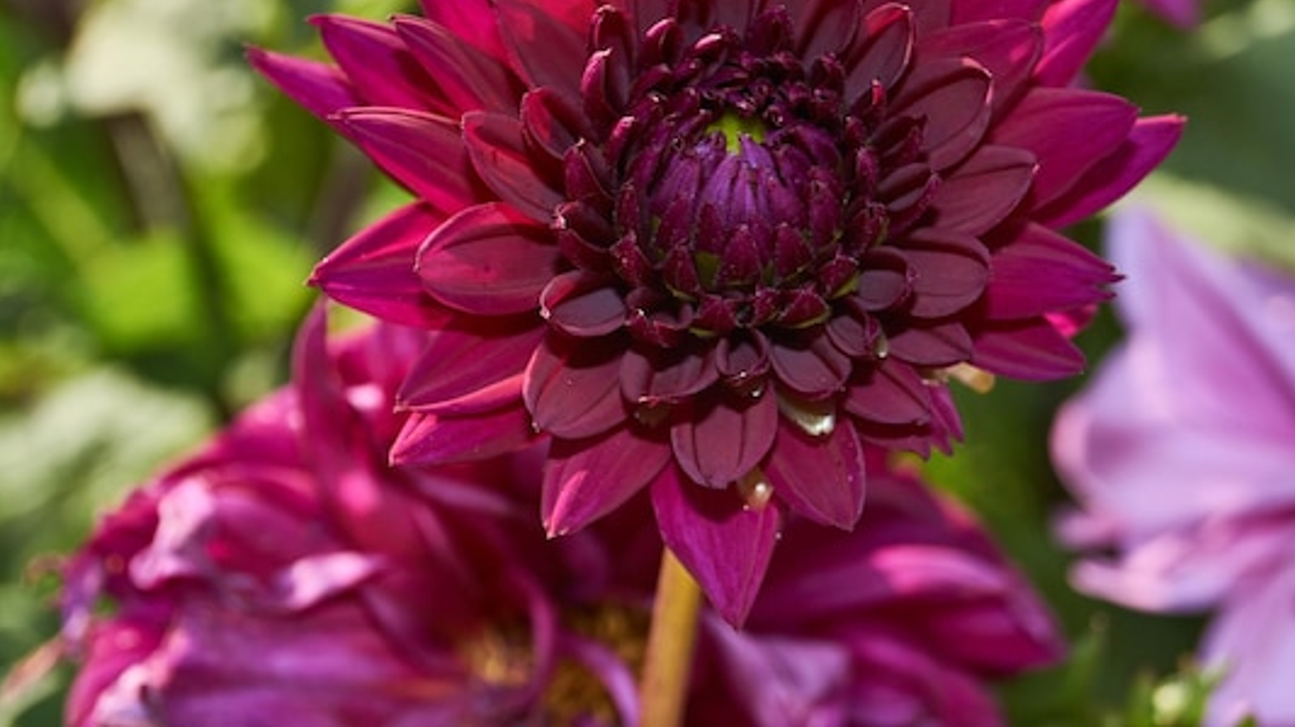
camera depth of the dense center florets seen at (734, 173): 359 millimetres
gripper opening for the magenta petal seen at (717, 540): 17 millimetres
sensor-to-magenta petal seen at (717, 540) distance: 355 millimetres
